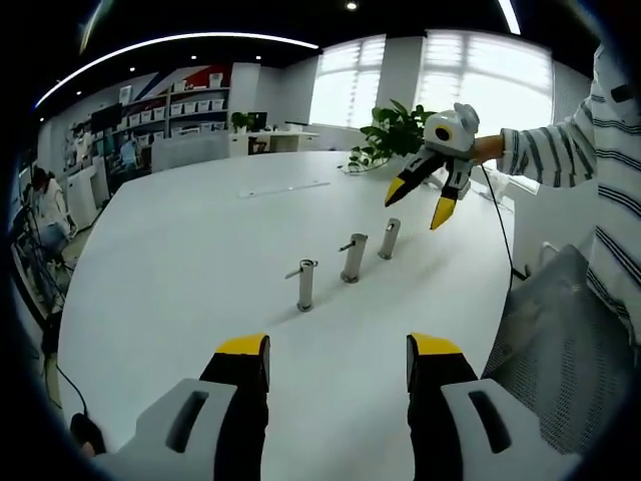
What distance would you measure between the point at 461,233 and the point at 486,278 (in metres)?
0.186

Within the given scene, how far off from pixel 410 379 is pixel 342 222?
36.7 cm

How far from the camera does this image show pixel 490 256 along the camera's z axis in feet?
1.331

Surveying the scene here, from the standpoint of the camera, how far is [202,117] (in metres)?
3.391

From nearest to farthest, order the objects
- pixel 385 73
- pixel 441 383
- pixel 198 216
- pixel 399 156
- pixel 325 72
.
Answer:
pixel 441 383 < pixel 198 216 < pixel 399 156 < pixel 385 73 < pixel 325 72

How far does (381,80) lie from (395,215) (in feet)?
9.782

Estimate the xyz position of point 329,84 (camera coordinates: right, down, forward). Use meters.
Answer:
(-0.108, -3.007, 3.156)

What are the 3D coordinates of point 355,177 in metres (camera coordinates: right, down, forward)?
(0.077, -0.255, 0.777)

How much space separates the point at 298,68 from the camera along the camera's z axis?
11.596 ft

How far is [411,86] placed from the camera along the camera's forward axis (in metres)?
2.082

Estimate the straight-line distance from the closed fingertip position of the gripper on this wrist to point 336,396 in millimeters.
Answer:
82

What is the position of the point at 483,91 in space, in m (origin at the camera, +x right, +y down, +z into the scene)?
(1.678, -1.733, 1.468)

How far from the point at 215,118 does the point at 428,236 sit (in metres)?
5.131

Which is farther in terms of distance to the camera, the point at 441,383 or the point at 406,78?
the point at 406,78

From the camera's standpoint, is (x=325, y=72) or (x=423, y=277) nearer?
(x=423, y=277)

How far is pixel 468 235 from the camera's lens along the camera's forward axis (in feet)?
1.574

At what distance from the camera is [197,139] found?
80.2 cm

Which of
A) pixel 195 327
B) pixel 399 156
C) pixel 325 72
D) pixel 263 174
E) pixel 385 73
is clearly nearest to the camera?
pixel 195 327

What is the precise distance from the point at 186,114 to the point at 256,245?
497.3 centimetres

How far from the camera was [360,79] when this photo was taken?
266.4 centimetres

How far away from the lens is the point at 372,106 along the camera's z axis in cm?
271.7

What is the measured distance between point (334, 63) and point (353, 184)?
152.41 inches

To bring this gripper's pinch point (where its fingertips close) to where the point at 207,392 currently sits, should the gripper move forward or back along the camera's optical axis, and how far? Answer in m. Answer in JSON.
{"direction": "back", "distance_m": 0.064}

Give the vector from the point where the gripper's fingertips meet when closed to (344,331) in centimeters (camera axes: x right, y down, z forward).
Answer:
(0.7, 3.4, 10.0)

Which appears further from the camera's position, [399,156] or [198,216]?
[399,156]

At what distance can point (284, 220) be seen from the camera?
409mm

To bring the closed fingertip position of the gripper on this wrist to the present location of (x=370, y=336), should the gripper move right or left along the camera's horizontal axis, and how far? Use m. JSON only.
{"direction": "right", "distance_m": 0.035}
